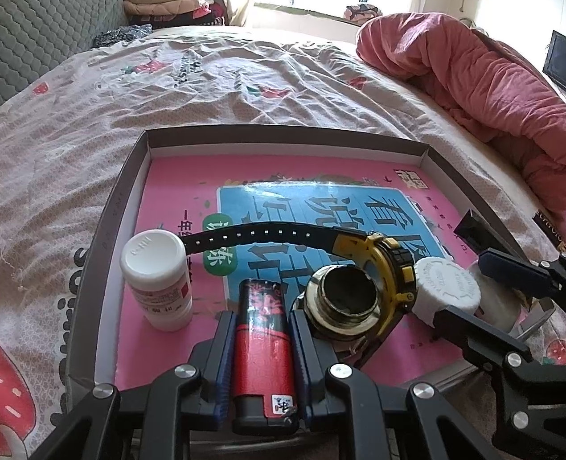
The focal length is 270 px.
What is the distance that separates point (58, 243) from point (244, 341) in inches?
5.79

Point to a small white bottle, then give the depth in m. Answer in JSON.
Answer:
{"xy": [156, 280], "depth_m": 0.089}

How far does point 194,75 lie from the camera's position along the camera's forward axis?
15.62 inches

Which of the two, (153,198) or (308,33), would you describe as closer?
(153,198)

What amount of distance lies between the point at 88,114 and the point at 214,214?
27.1 centimetres

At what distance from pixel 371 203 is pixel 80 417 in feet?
0.74

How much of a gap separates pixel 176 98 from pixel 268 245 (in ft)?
0.90

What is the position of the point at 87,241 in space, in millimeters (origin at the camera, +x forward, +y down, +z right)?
(149, 6, -131)

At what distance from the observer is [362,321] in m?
0.11

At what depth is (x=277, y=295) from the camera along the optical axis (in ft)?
0.40

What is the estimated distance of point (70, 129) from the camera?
24.2 cm

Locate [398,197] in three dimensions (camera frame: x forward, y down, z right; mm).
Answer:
(234, -31, 106)

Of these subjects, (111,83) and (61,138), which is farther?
(111,83)

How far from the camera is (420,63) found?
0.66 meters

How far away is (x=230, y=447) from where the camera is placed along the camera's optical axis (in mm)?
74

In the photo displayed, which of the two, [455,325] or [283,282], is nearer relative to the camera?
[455,325]

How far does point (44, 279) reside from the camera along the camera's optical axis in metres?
0.12

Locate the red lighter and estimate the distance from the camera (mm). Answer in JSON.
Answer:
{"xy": [263, 347], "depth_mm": 97}

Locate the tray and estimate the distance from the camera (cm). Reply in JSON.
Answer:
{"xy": [125, 204], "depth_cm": 15.6}

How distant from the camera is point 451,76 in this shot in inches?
23.20
